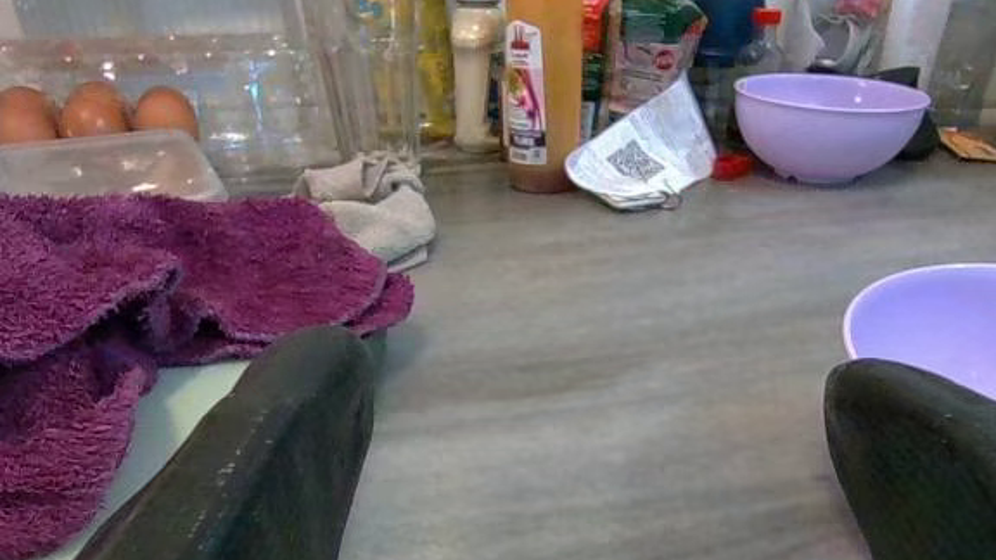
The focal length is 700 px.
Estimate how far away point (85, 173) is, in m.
0.404
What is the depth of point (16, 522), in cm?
16.7
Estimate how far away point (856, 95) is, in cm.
55.7
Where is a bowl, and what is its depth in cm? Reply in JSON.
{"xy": [820, 127], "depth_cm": 47.8}
